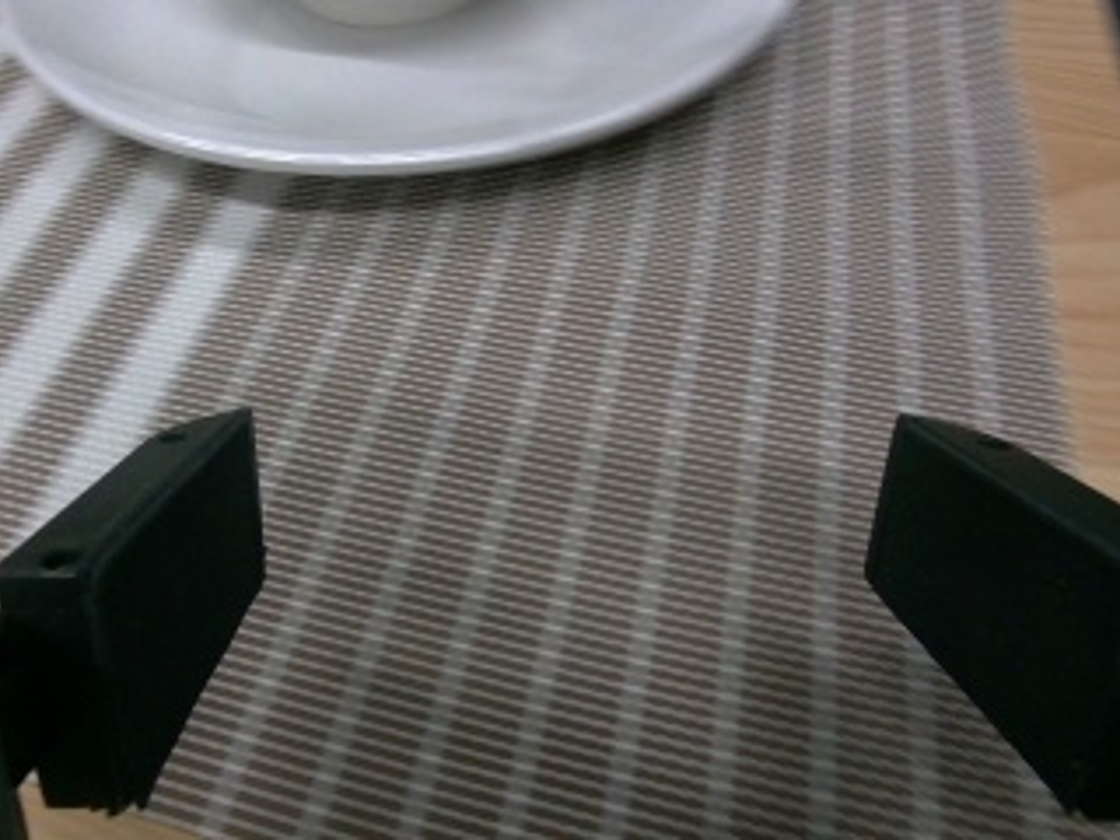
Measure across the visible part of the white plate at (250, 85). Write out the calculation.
True size ≈ 13.3 cm
Edge pixels: (47, 87), (708, 87)
Apparent size = 708 - 47 = 661 px
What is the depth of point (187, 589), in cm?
7.6
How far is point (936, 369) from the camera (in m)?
0.133
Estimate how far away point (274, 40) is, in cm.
18.5
